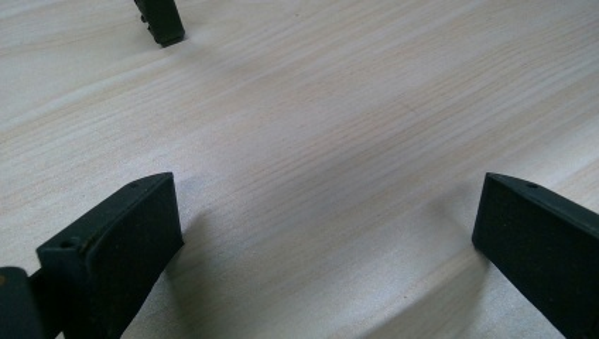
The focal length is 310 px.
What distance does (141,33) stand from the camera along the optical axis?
0.138m

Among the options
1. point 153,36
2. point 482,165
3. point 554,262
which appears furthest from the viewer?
point 153,36

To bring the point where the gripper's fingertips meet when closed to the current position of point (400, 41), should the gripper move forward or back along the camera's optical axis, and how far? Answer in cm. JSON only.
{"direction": "forward", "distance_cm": 2.3}

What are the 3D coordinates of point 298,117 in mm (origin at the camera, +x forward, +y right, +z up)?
(119, 0, 20)

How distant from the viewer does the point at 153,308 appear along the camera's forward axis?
9.0 centimetres

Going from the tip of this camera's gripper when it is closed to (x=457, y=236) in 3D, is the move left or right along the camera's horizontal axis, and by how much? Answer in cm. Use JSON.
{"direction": "right", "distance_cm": 4.2}

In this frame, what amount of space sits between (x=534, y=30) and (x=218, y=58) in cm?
14.4

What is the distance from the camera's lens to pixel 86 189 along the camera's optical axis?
106 mm

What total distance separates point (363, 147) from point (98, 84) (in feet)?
0.364

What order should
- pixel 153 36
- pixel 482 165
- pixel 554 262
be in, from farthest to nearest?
pixel 153 36 → pixel 482 165 → pixel 554 262

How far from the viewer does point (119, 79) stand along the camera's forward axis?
127 mm

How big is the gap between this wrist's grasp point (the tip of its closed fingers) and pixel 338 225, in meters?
0.017

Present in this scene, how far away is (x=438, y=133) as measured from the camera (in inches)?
4.56

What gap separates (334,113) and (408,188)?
4.0 centimetres

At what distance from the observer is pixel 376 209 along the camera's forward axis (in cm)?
10.3

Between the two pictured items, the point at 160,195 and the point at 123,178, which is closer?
the point at 160,195

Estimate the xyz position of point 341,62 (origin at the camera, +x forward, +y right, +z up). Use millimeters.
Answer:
(131, 18, 46)

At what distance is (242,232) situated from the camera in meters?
0.100

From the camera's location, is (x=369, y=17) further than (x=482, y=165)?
Yes

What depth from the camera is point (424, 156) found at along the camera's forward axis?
112 mm

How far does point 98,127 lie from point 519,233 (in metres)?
0.139

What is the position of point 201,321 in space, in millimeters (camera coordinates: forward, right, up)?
(88, -29, -44)

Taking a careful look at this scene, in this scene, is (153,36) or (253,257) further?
(153,36)

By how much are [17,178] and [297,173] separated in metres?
0.099

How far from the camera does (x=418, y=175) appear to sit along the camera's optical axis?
10.8 centimetres

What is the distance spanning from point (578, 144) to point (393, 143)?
0.070 m

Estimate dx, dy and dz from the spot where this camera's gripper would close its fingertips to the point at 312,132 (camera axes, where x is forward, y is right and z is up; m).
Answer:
(0.002, -0.005, 0.022)
